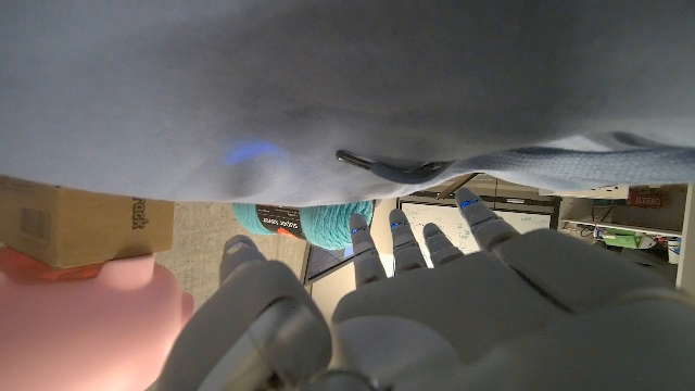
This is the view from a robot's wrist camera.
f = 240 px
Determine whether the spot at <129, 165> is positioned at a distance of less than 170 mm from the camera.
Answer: Yes.
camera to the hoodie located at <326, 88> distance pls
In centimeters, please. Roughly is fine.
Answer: 7
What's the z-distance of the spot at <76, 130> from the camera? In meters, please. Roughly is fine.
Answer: 0.08
